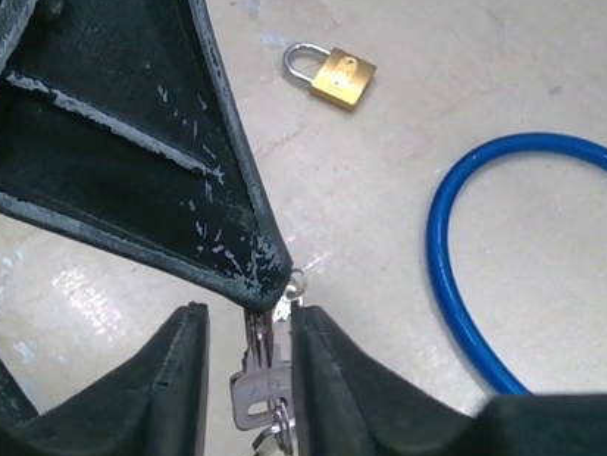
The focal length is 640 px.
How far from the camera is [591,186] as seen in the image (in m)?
0.404

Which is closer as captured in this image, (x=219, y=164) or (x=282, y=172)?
(x=219, y=164)

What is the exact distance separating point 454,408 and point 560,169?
0.553 feet

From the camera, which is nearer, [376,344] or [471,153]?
[376,344]

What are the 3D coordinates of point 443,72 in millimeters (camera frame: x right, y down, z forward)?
(92, -104, 428)

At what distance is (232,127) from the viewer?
0.138 metres

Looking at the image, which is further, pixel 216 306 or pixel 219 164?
pixel 216 306

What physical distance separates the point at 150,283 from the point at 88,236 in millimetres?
219

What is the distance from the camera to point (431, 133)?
406 mm

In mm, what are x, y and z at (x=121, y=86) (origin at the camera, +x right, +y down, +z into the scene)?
(-38, -29, 128)

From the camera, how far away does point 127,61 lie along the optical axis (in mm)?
127

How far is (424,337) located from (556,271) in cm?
9.1

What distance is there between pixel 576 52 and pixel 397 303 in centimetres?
23.7

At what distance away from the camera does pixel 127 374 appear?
9.6 centimetres

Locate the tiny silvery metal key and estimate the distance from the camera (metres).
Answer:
[260,393], 0.163 metres

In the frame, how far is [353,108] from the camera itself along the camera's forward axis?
1.308 feet

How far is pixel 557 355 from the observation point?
1.159ft

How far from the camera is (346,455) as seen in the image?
0.238 ft
